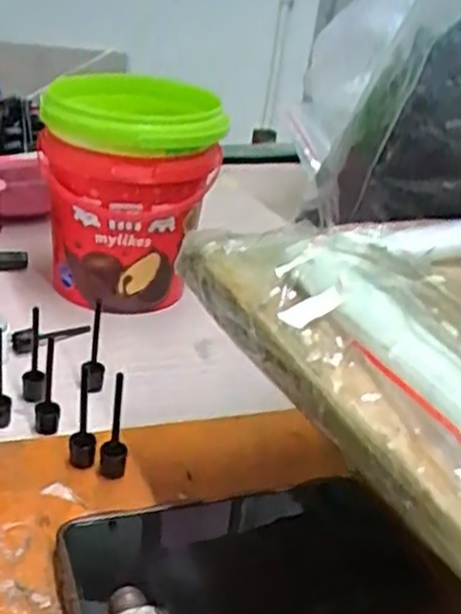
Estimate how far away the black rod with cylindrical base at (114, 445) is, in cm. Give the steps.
Edge pixels: (118, 372), (112, 480)
Actual size ≈ 5.7 cm
Size in pixels = √((118 - 112)² + (480 - 372)²) = 108 px
Focal length ≈ 770 px
Distance from the camera = focal length · actual size / size in pixels = 770 · 5.7 / 108 = 40.6 cm
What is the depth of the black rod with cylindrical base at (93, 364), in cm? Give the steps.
Edge pixels: (96, 301), (100, 390)
Actual size ≈ 5.6 cm
Size in pixels = √((100 - 96)² + (390 - 301)²) = 89 px
Distance from the camera = focal length · actual size / size in pixels = 770 · 5.6 / 89 = 48.4 cm
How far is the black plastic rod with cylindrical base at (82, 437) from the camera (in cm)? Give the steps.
Edge pixels: (84, 365), (83, 469)
Actual size ≈ 5.6 cm
Size in pixels = √((84 - 83)² + (469 - 365)²) = 104 px
Distance from the camera = focal length · actual size / size in pixels = 770 · 5.6 / 104 = 41.5 cm
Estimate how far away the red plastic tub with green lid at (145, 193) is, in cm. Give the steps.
Edge pixels: (130, 73), (130, 314)
Actual size ≈ 18.9 cm
Size in pixels = 314 - 73 = 241 px
Distance from the camera = focal length · actual size / size in pixels = 770 · 18.9 / 241 = 60.4 cm
